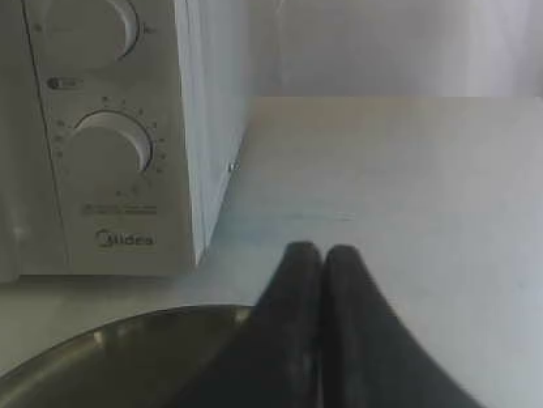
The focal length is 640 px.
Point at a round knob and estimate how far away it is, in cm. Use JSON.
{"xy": [90, 21], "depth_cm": 34.6}
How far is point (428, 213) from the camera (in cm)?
53.3
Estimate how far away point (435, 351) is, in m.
0.388
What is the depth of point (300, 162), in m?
0.617
